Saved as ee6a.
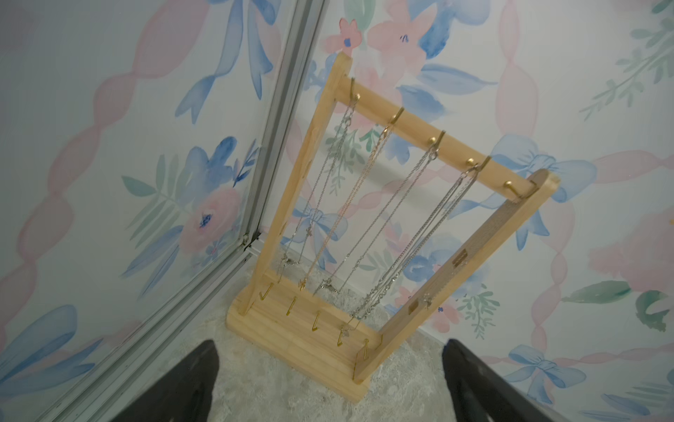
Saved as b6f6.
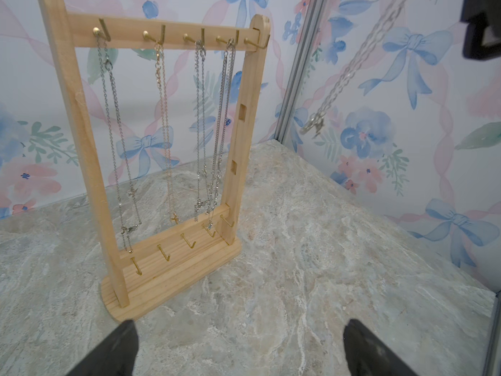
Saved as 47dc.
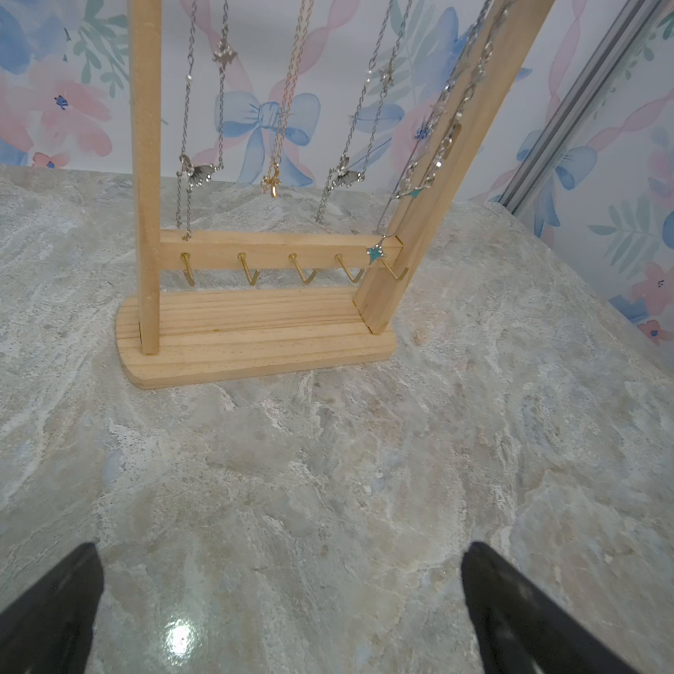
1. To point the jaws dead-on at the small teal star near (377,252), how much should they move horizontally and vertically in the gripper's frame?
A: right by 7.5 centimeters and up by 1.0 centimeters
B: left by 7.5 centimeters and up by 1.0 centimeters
A: right by 7.5 centimeters and up by 1.0 centimeters
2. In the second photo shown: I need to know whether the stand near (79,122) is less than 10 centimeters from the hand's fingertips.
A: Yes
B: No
B: No
